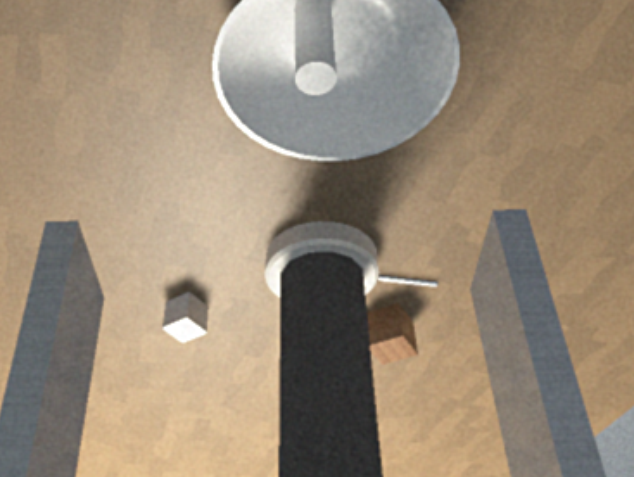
the cube @ (391, 334) range from camera: 66 centimetres.
depth to the bowl @ (374, 61): 47 centimetres.
the spot at pixel (493, 47) z-depth: 47 centimetres.
the block @ (185, 317) depth value: 64 centimetres.
viewer distance to the cylinder @ (315, 45): 40 centimetres.
